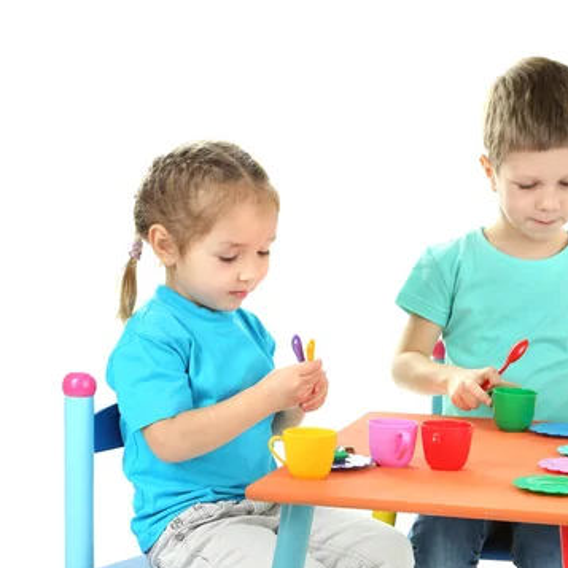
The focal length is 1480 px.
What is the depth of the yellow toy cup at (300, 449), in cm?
221.1
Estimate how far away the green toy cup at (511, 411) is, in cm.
266.8
